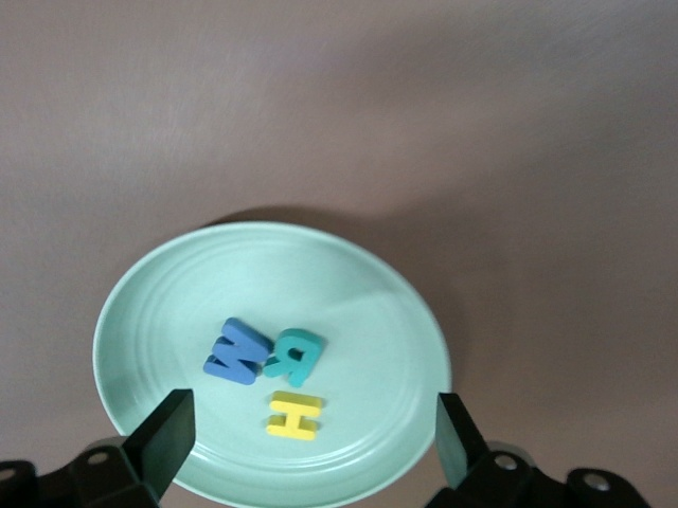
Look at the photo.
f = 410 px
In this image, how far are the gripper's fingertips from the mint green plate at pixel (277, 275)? 8.6 centimetres.
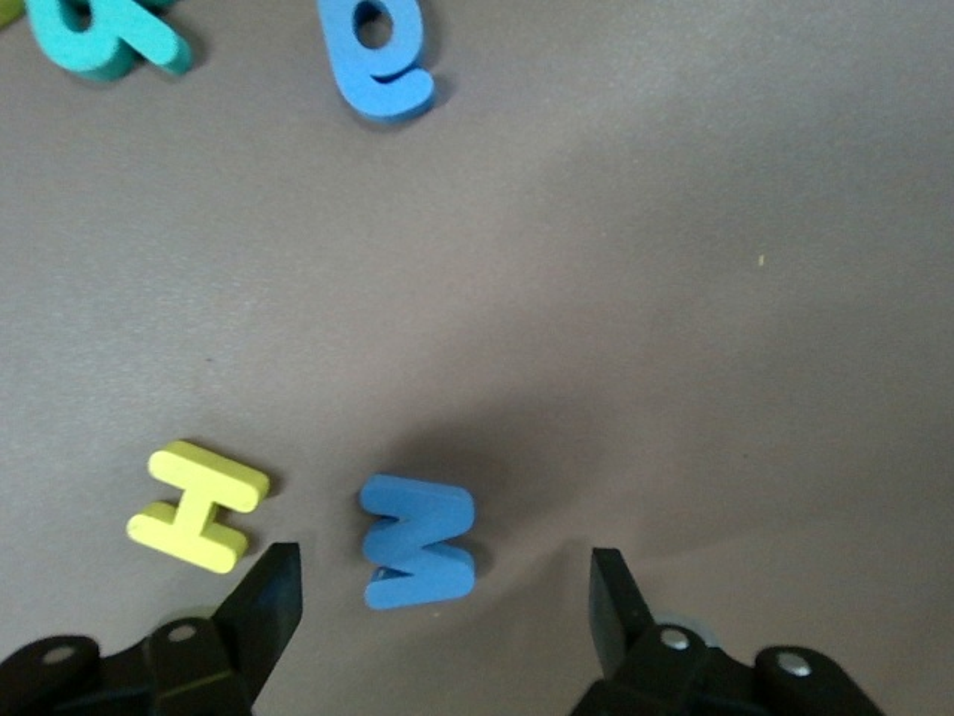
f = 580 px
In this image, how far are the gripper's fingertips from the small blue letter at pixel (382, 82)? 13.4 centimetres.
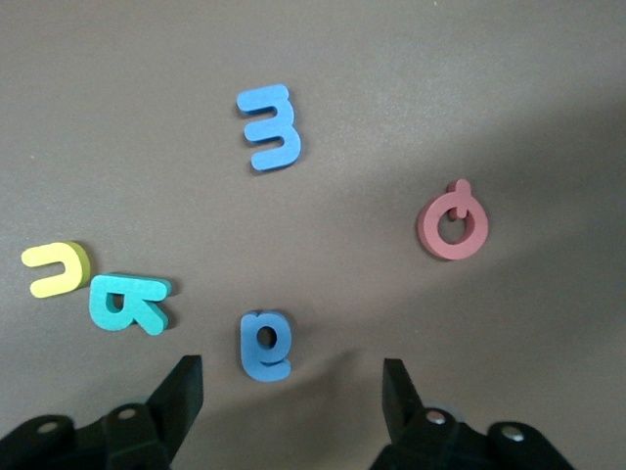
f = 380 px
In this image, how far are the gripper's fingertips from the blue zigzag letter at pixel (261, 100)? 12.6 centimetres.
